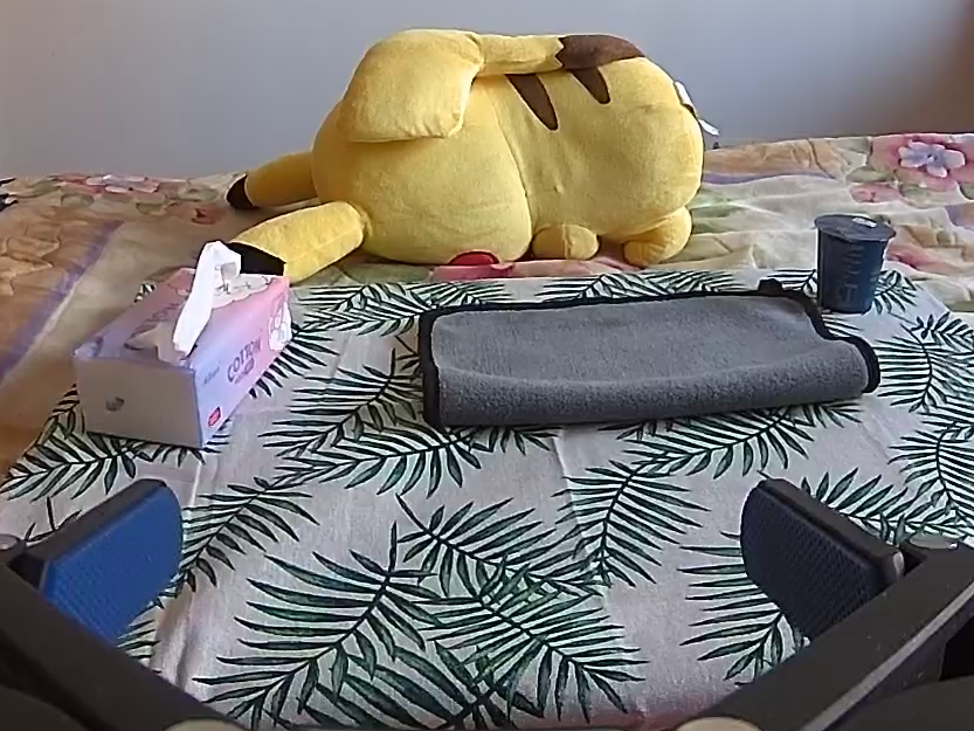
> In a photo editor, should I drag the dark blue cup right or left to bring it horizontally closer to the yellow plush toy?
left
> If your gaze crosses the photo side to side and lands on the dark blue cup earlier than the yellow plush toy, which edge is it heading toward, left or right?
left
